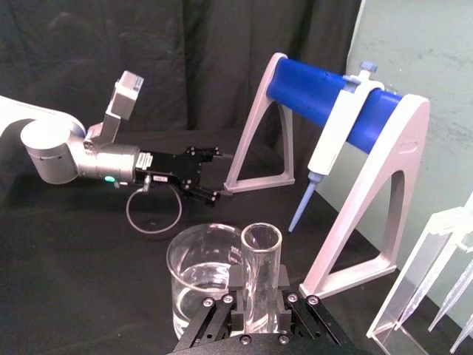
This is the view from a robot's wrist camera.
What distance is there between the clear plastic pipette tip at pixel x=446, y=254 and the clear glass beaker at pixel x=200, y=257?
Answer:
25 cm
